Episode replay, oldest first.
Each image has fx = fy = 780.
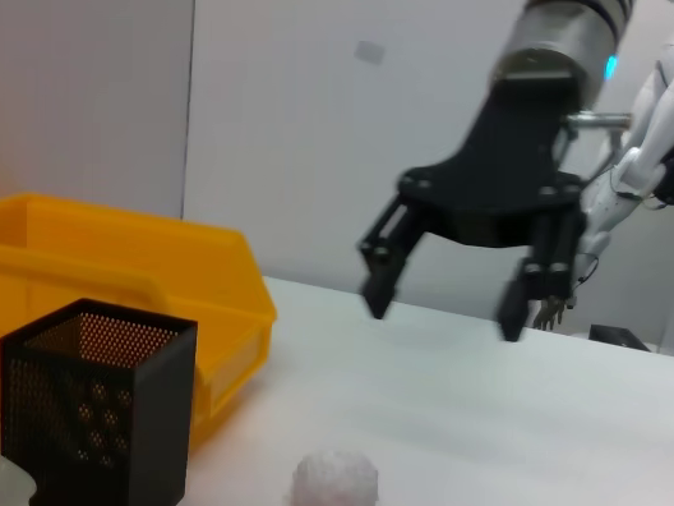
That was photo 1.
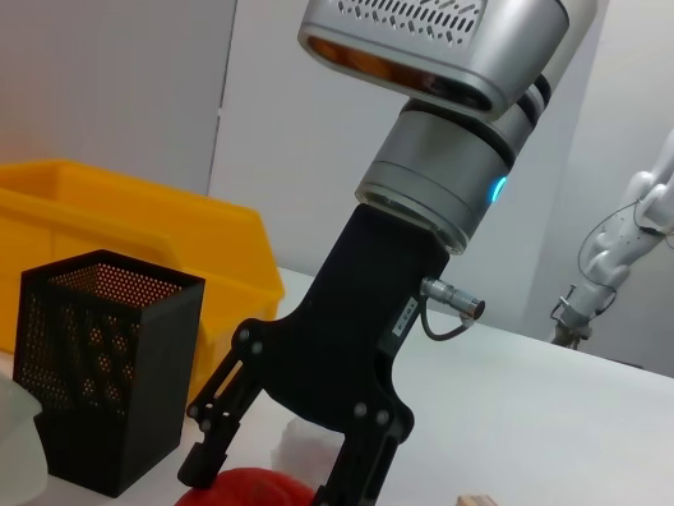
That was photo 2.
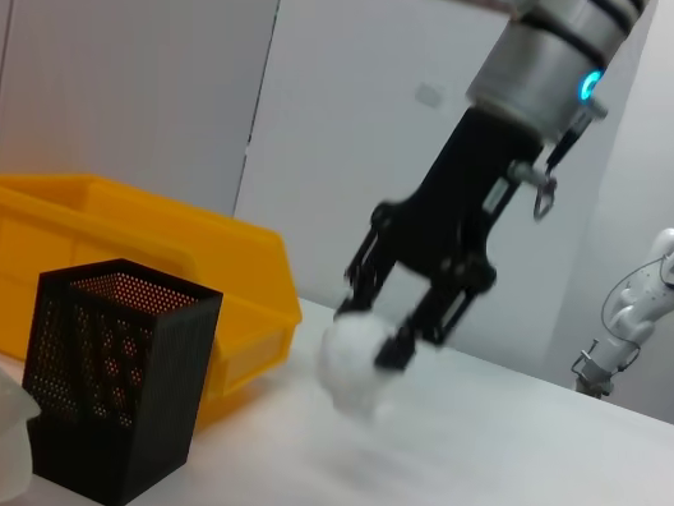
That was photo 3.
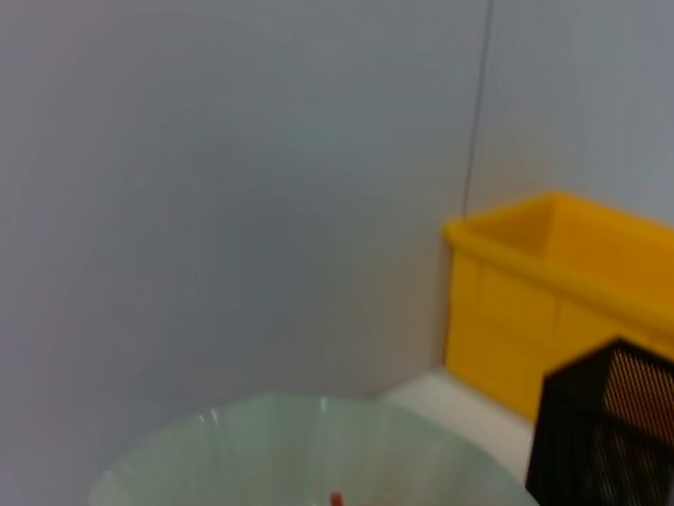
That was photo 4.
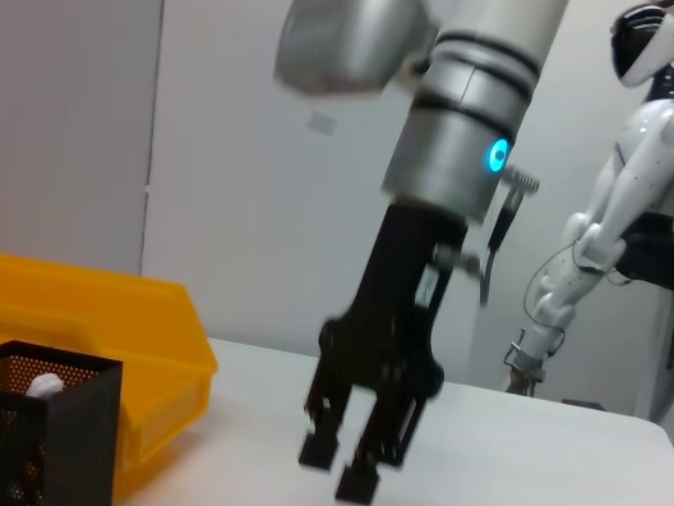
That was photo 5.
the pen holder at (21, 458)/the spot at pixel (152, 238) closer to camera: The pen holder at (21, 458).
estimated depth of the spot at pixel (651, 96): 2037 millimetres.
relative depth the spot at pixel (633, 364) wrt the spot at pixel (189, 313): 1887 millimetres.
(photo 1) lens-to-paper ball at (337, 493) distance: 410 millimetres.
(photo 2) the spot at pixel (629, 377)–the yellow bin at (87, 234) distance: 554 millimetres.
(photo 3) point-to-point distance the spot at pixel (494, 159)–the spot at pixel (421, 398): 318 millimetres.
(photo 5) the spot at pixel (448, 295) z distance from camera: 889 millimetres.
